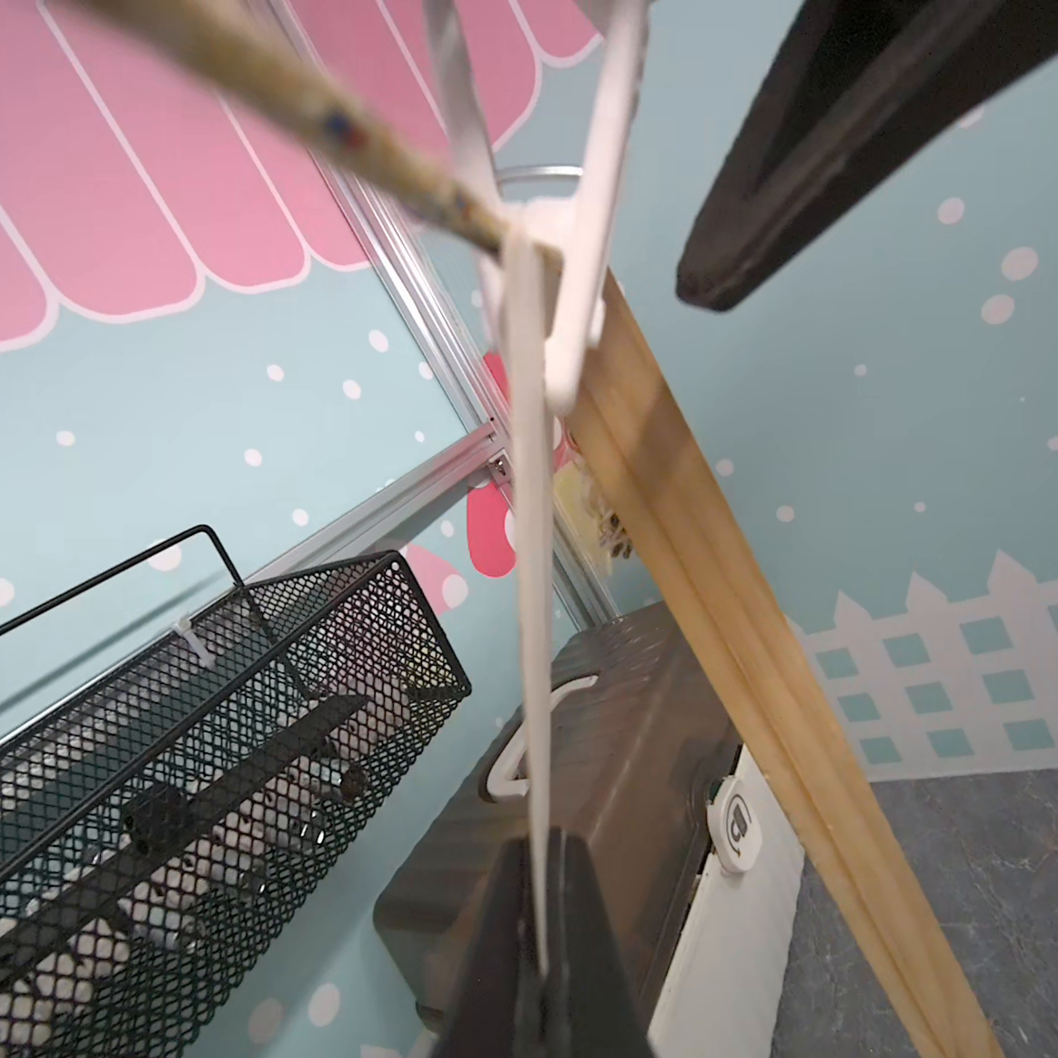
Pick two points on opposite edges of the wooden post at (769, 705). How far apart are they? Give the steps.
Physical size: about 2.8 cm
Edges: (735, 723), (817, 681)
Size in the image = sqrt((817 - 735)^2 + (723 - 681)^2) = 92 px
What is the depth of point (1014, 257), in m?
0.39
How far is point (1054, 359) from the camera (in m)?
0.41
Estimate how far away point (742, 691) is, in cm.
18.2
